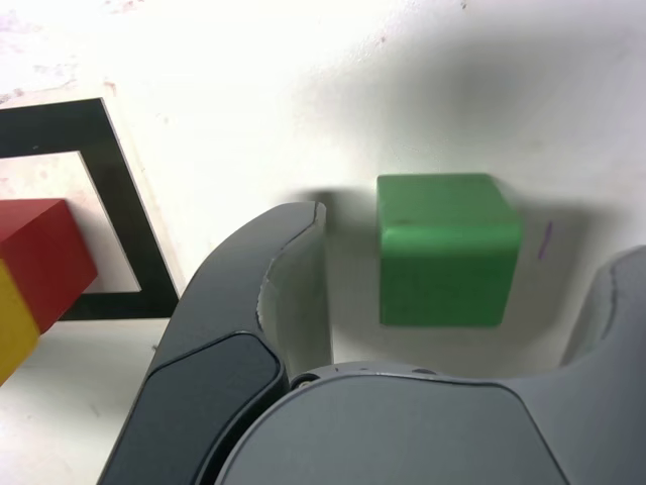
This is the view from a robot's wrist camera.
Q1. Please check if the green cube's width goes beyond 2.7 centimeters.
(A) No
(B) Yes
A1. (B)

Q2. What is the depth value of the green cube?
(A) 11.3 centimeters
(B) 3.2 centimeters
(C) 21.3 centimeters
(D) 6.0 centimeters
A2. (A)

